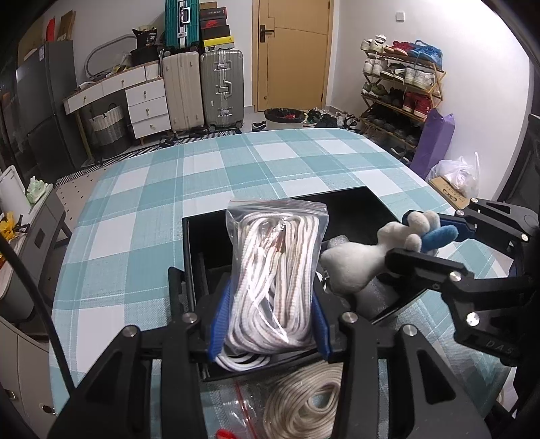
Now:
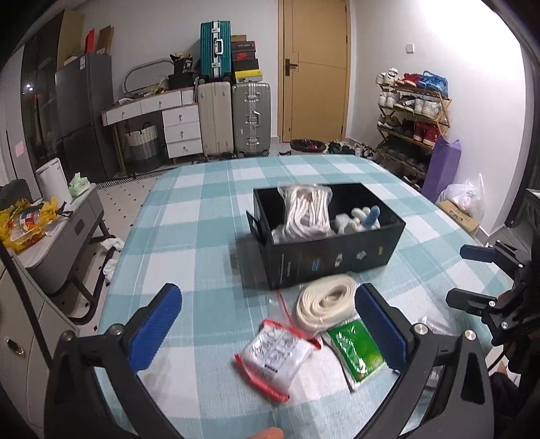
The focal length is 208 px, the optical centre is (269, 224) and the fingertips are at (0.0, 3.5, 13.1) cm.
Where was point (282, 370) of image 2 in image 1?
out of view
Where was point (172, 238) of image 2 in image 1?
[99, 283]
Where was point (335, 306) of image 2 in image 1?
[323, 420]
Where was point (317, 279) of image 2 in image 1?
[294, 369]
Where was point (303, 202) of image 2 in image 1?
[268, 255]
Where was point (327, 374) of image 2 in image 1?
out of view
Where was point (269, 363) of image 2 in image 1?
out of view
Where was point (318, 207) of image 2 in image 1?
[294, 268]
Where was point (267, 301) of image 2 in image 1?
[222, 401]
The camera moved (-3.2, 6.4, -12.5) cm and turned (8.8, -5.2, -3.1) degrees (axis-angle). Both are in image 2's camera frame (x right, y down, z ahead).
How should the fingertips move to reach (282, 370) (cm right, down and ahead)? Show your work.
Match in image 1: out of view, so can't triangulate
Estimated depth ≈ 13.7 cm
Right of the camera ≈ 1.1 cm
Down from the camera ≈ 11.8 cm
From the fingertips = (right, down, depth) - fingertips = (1.1, 11.8, 13.7) - (0.0, 3.5, 13.1) = (1.1, 8.3, 0.6) cm
Is that point where the fingertips would close? no
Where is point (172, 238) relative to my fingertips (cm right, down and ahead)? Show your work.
Match in image 1: (99, 283)
Lens distortion: too large to triangulate
Estimated depth ≈ 30.6 cm
Right of the camera ≈ -15.4 cm
Down from the camera ≈ 2.2 cm
From the fingertips = (right, down, depth) - fingertips = (-15.4, 2.2, 30.6) - (0.0, 3.5, 13.1) = (-15.4, -1.3, 17.5) cm
Is that point where the fingertips would close? no
